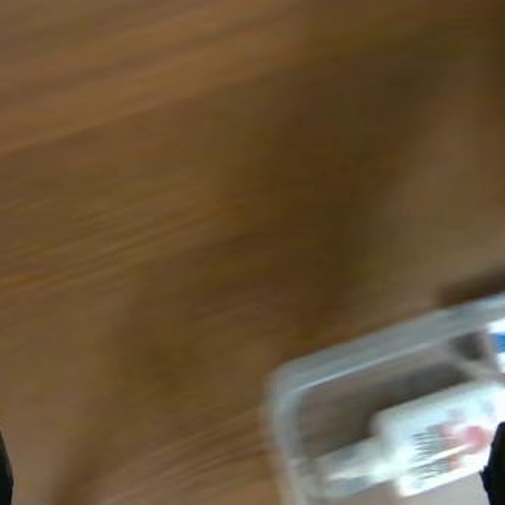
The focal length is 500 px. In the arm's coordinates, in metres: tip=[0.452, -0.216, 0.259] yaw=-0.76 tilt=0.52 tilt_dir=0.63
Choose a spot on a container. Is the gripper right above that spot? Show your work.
Container: pixel (380, 461)
Where the gripper would land: (215, 341)
Offset right in the image ≈ 0.113 m
Offset up in the image ≈ -0.079 m
Image right, in the arm's axes = (cos(yaw), sin(yaw)) = (cos(-0.76), sin(-0.76)) = (0.725, -0.689)
Image up, in the arm's axes = (-sin(yaw), cos(yaw)) = (0.689, 0.725)
Move = offset right · image right + offset up · image up = 0.113 · (0.725, -0.689) + (-0.079) · (0.689, 0.725) = (0.027, -0.135) m
New position = tip + move = (0.452, -0.216) + (0.027, -0.135) = (0.479, -0.351) m
Distance to move = √(0.027² + (-0.135)²) = 0.138 m
Lined up (within 0.02 m)? 0.138 ≥ 0.02, so no
